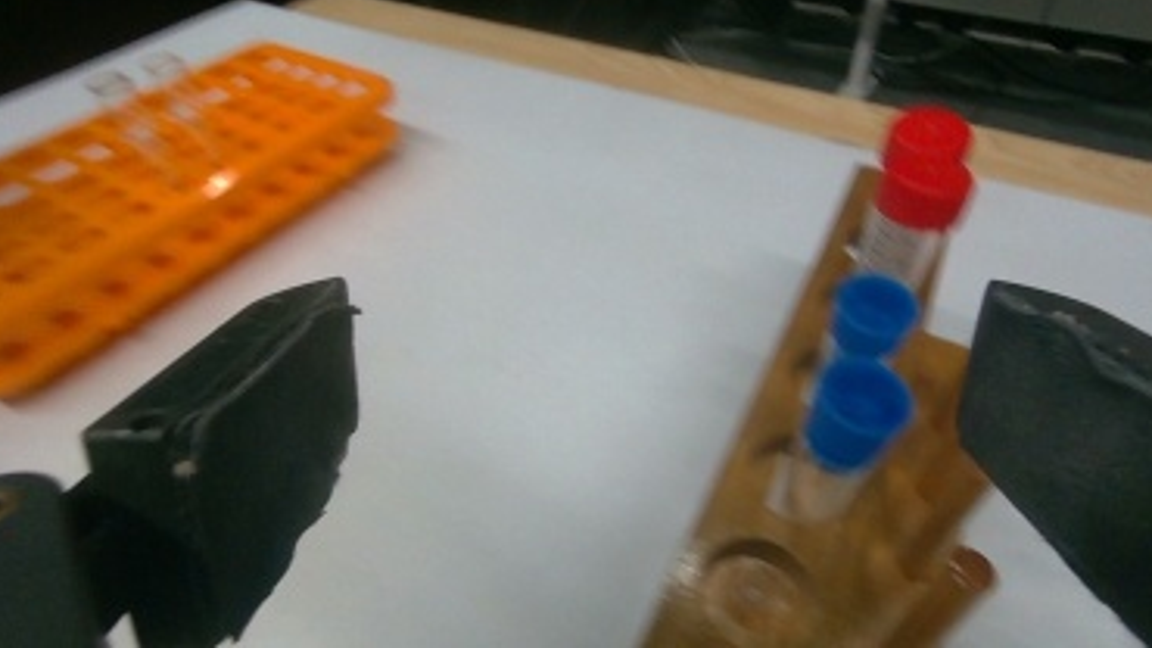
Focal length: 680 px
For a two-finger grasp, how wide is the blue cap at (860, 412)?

2.0 centimeters

